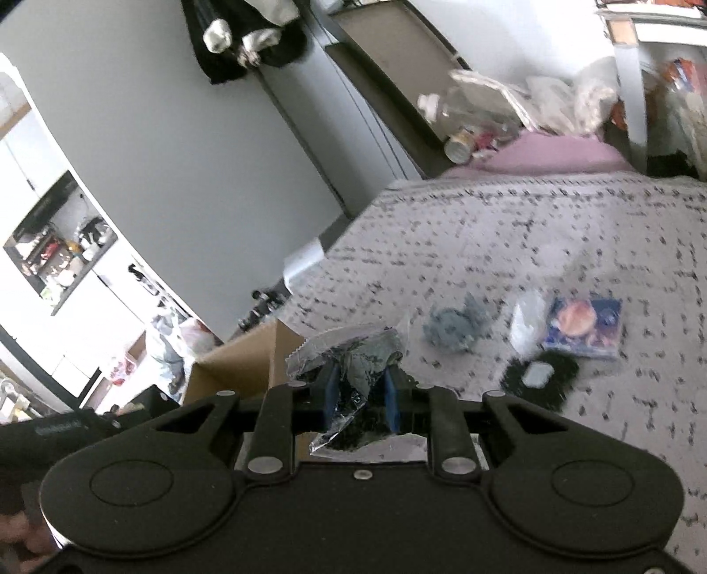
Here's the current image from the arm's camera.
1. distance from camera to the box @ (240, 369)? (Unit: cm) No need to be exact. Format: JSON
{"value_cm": 40}
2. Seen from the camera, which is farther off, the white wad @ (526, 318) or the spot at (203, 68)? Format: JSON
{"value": "spot at (203, 68)"}
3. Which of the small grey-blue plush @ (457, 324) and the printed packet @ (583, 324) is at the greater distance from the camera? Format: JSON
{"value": "small grey-blue plush"}
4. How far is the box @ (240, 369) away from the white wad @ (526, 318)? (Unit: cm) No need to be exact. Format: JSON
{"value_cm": 34}
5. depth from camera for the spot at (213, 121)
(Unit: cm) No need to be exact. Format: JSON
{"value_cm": 117}
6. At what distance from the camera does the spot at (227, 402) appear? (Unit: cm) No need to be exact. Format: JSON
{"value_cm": 8}
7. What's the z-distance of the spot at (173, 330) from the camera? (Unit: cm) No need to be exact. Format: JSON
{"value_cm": 128}
